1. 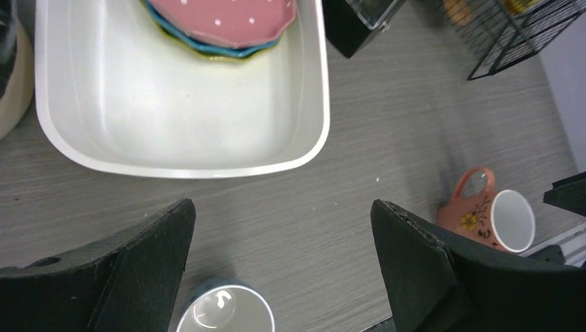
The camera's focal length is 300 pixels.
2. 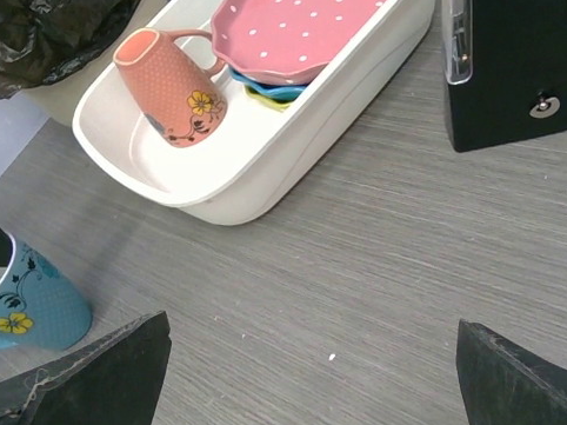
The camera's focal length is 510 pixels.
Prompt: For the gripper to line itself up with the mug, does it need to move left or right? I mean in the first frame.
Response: Right.

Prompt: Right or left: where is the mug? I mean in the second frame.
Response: Left.

